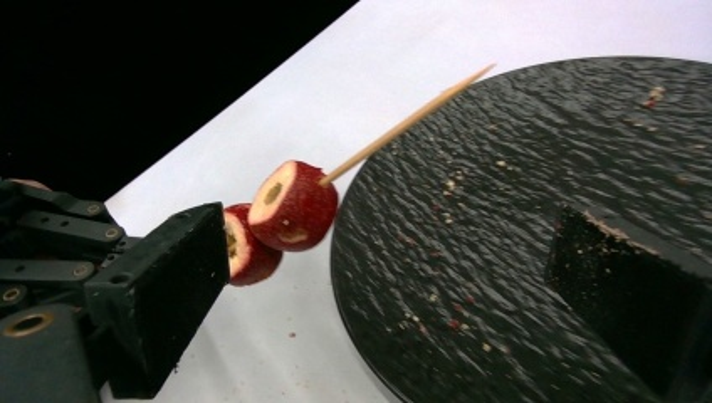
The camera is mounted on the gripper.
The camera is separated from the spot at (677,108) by 168 millimeters.
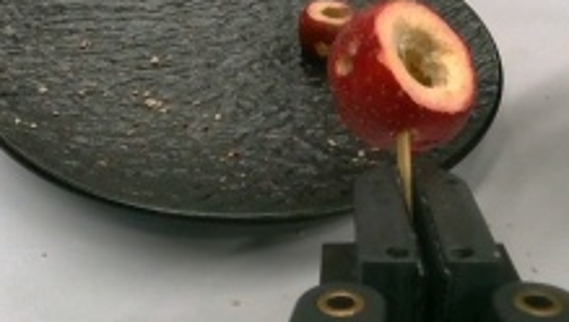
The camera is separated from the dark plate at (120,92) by 225 millimeters.
